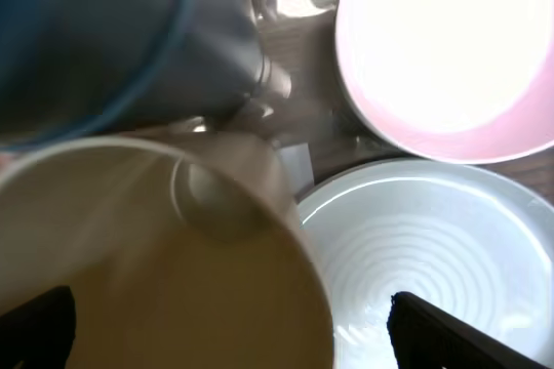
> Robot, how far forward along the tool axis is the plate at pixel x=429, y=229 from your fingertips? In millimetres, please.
103
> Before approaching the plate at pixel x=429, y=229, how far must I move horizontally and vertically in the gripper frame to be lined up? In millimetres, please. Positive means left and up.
-122, -43
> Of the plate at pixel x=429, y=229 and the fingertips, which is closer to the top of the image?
the plate at pixel x=429, y=229
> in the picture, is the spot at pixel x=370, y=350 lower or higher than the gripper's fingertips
lower
